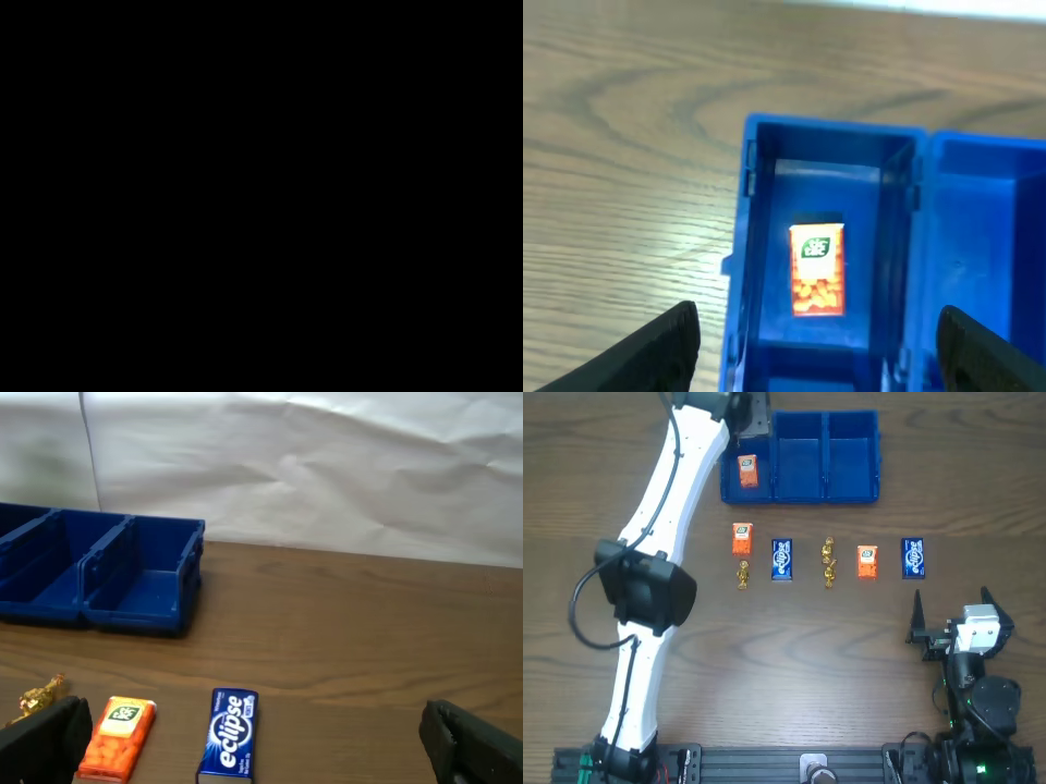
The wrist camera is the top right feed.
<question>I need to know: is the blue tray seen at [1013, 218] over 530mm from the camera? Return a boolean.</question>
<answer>false</answer>
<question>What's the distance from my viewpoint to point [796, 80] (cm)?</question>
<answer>27.4cm</answer>
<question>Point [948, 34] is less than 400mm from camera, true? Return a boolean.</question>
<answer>true</answer>
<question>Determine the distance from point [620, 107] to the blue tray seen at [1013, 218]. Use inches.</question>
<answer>12.0in</answer>
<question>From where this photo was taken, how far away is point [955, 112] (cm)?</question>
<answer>26.3cm</answer>
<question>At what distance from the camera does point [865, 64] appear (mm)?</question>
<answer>271mm</answer>
